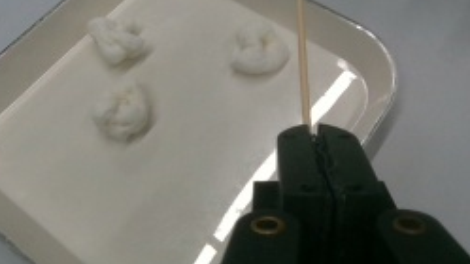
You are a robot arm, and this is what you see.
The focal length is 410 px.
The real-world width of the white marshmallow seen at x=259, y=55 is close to 2.4 cm.
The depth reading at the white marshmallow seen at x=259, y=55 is 17.8 cm.
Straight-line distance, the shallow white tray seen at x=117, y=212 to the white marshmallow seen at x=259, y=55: 8.8 cm.
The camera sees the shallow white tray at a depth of 16.3 cm.
